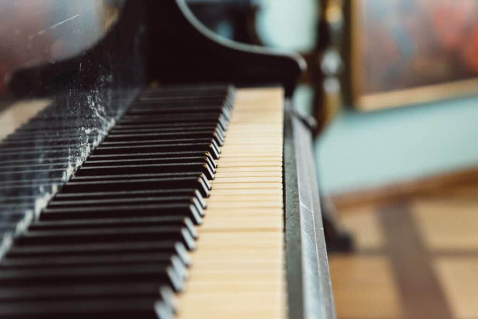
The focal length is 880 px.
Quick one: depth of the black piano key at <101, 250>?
43.7 cm
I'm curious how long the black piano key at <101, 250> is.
9.3 cm
